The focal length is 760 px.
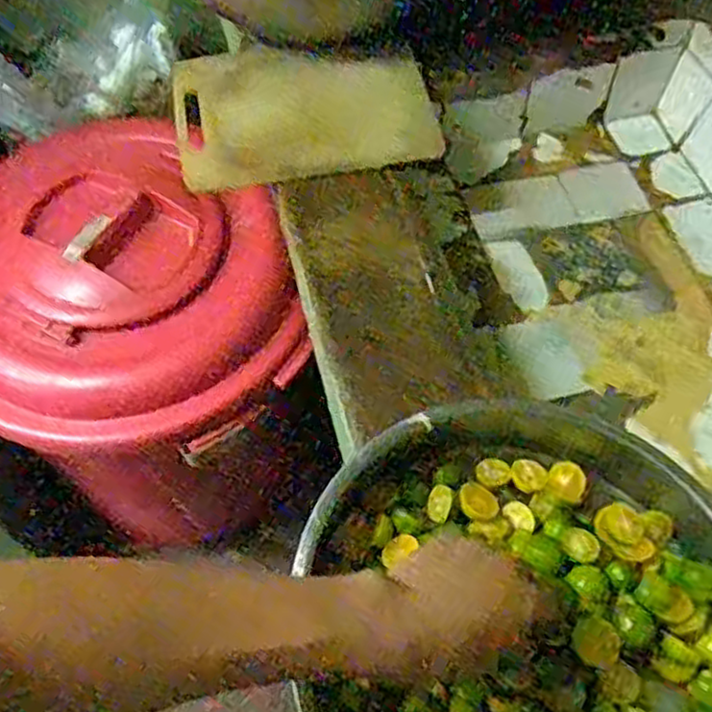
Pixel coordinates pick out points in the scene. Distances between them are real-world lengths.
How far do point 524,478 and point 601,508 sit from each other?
6.1 centimetres

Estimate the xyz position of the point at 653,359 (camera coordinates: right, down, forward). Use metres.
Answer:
(0.319, 0.004, 0.839)

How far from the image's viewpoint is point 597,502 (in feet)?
1.99

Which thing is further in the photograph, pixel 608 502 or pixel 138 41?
pixel 138 41

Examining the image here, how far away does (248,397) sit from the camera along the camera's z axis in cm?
96.7

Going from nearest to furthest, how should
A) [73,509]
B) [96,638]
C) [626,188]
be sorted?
[96,638], [73,509], [626,188]

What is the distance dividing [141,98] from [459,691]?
1.06 meters

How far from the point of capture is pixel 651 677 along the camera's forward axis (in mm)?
540

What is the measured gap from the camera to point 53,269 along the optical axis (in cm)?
95.2

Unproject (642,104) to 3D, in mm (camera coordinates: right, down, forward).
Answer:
(362, -320, 985)

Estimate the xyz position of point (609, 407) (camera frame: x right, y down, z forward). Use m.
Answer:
(0.261, 0.053, 0.805)

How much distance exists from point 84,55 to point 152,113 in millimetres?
173

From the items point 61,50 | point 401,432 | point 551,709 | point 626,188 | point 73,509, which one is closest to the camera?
point 551,709

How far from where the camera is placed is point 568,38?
3.187 ft

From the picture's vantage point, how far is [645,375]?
2.715 ft

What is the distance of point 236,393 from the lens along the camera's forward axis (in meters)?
0.96

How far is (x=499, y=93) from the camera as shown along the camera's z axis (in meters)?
0.97

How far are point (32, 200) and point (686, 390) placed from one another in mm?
837

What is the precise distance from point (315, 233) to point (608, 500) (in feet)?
1.29

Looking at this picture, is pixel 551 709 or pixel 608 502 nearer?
pixel 551 709

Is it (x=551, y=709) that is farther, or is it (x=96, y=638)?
(x=551, y=709)

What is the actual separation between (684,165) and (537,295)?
0.28 meters

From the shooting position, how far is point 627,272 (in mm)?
911
